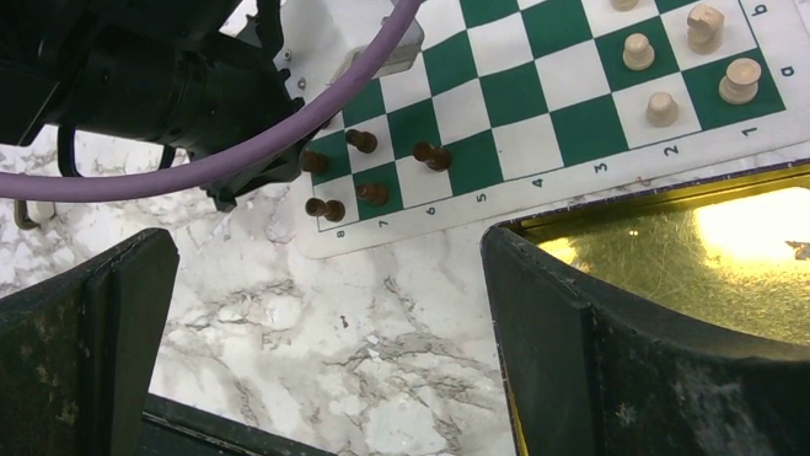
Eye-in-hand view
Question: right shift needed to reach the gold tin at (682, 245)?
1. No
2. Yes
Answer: 2.

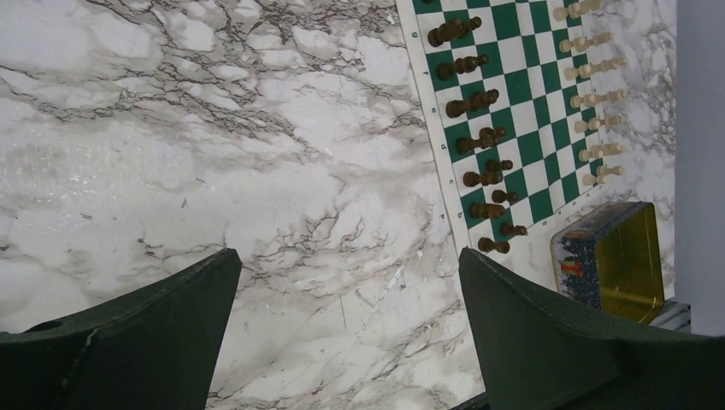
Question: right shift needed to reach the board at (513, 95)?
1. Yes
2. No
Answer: 1.

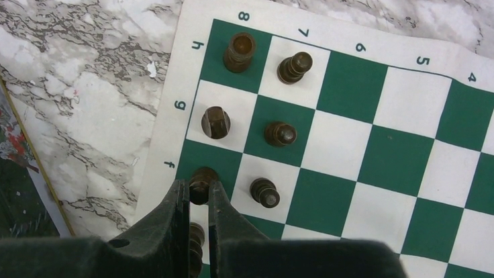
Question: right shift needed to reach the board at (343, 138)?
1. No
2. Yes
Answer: 2.

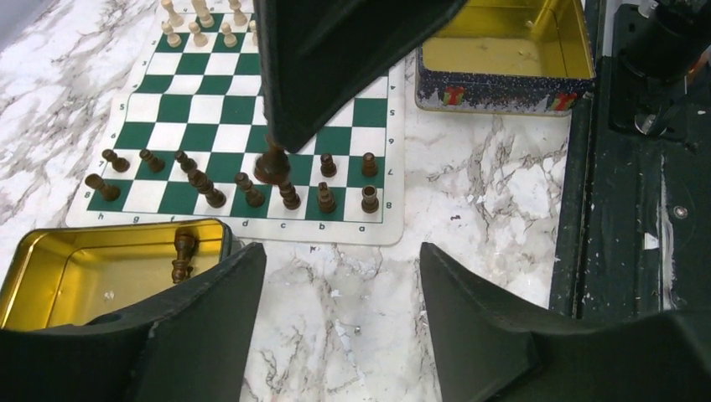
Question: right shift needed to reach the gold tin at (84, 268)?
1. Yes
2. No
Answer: 2.

